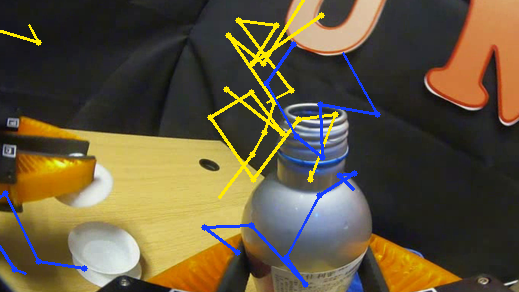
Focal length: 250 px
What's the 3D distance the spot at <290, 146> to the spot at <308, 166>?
1.0 centimetres
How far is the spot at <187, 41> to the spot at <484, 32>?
89.7 centimetres
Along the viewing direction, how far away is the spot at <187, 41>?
82.1 centimetres
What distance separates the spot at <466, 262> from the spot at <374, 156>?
30.3 centimetres
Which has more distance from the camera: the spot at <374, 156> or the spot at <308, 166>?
The spot at <374, 156>
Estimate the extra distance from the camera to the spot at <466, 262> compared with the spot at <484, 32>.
6.0 centimetres
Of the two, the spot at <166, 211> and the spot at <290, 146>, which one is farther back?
The spot at <166, 211>
